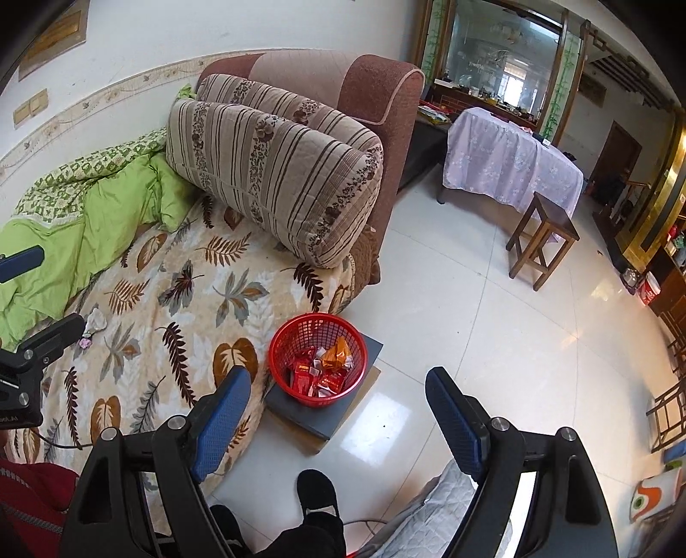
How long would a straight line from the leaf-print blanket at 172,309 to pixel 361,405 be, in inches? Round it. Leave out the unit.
27
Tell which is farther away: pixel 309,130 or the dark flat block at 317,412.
dark flat block at 317,412
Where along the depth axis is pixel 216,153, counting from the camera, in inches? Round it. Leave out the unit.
24
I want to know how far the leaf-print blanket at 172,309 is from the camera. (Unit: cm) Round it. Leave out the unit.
58
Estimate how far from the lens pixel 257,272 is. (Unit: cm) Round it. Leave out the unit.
68
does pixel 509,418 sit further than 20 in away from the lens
yes
